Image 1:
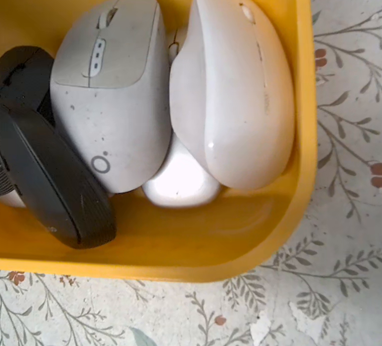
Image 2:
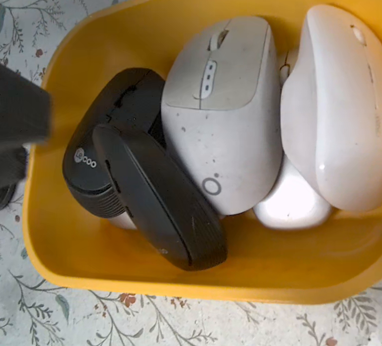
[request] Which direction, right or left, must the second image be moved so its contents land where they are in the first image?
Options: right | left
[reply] left
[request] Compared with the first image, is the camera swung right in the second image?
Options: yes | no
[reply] no
